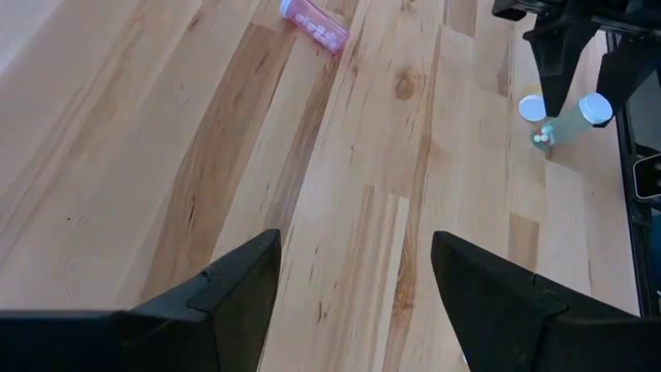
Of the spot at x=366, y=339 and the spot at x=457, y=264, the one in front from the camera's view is the spot at x=457, y=264.
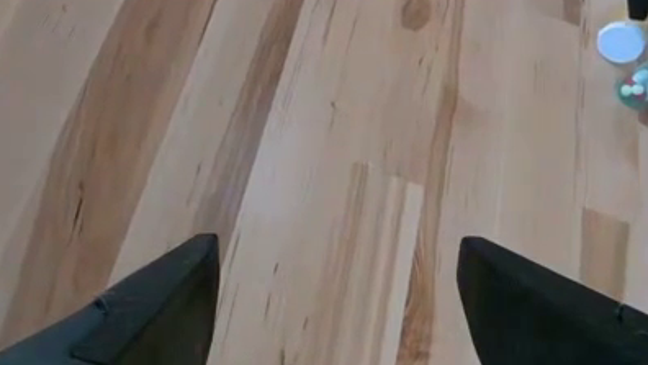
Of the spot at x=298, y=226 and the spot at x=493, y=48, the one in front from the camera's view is the spot at x=298, y=226.
